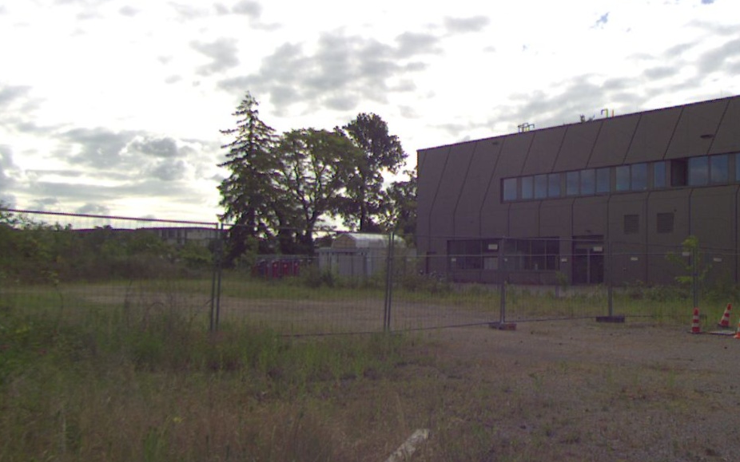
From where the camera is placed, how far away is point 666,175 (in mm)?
43995

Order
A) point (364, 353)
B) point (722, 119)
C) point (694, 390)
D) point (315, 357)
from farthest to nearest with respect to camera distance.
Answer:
point (722, 119), point (364, 353), point (315, 357), point (694, 390)

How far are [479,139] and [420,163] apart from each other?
658 centimetres

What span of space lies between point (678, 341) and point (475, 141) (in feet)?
140

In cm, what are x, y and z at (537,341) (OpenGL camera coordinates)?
(311, -197, -1445)

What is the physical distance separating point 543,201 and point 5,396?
152 feet

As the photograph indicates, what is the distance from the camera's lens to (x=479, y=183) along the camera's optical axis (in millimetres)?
55736

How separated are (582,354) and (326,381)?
16.0ft

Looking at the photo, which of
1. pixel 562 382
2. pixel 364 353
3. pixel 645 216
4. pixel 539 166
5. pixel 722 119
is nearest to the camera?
pixel 562 382

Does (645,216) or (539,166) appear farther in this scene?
(539,166)

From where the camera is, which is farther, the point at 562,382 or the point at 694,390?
the point at 562,382

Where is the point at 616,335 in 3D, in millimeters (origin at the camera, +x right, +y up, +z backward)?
(4912, -1994, -15428)

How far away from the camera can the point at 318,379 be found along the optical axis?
9.94 metres

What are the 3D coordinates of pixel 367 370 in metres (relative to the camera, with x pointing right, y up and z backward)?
(-0.02, -1.79, -10.52)

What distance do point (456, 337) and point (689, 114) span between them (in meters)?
33.2

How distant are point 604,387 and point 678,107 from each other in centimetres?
3838

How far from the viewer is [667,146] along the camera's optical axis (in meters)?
43.9

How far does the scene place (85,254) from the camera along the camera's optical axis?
73.1 meters

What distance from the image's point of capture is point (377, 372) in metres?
10.3

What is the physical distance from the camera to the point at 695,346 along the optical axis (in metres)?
13.6

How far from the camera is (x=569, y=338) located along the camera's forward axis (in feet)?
49.3

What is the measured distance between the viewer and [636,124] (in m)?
45.5

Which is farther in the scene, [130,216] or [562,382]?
[130,216]
